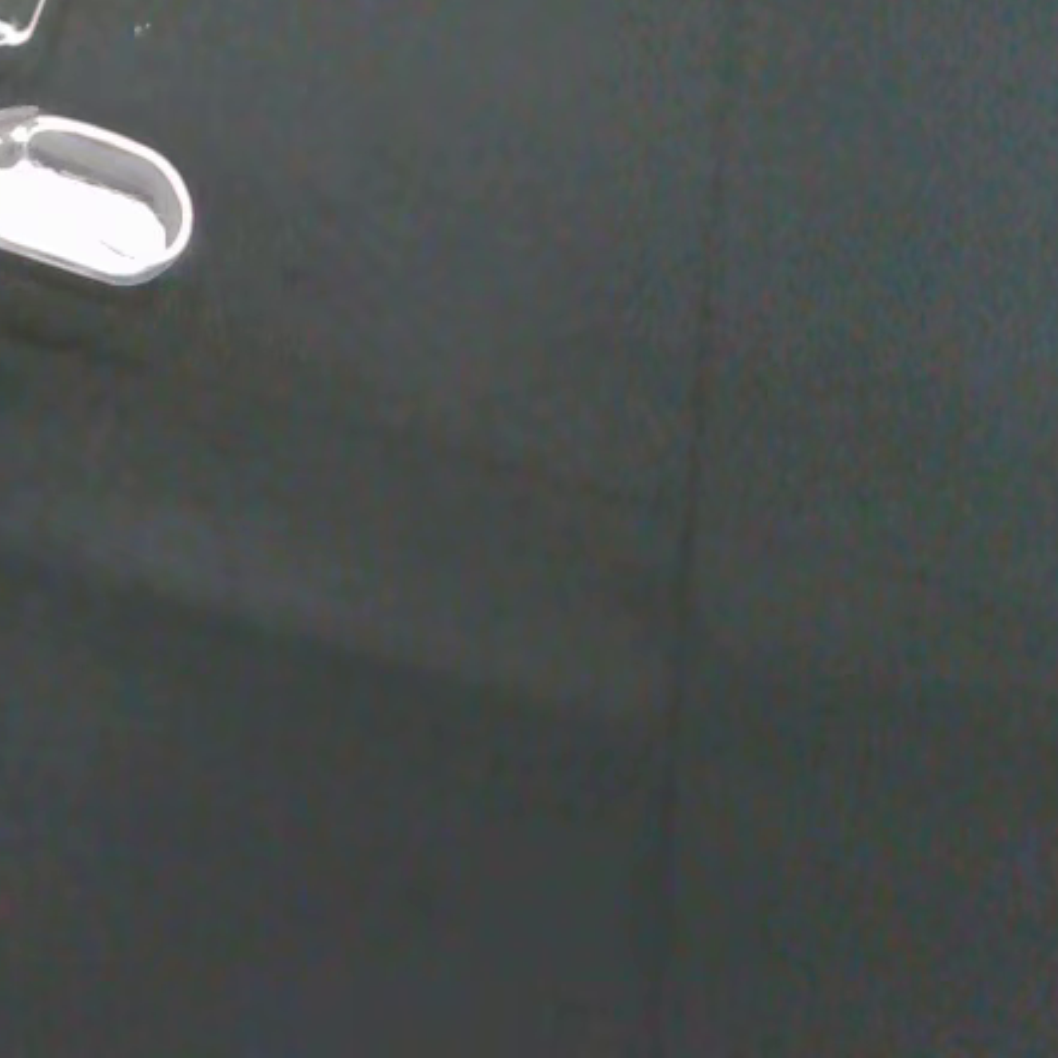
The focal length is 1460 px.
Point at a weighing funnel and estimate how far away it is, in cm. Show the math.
Position in the image: (70, 197)
Endpoints: (39, 262), (85, 123)
Apparent span = √((85 − 39)² + (262 − 123)²) = 146 px
Actual span ≈ 4.0 cm
Depth = focal length × actual span / apparent span = 1460 × 4.0 / 146 = 40.0 cm
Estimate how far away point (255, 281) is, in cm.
38.9
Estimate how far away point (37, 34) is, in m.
0.40
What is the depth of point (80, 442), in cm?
36.0
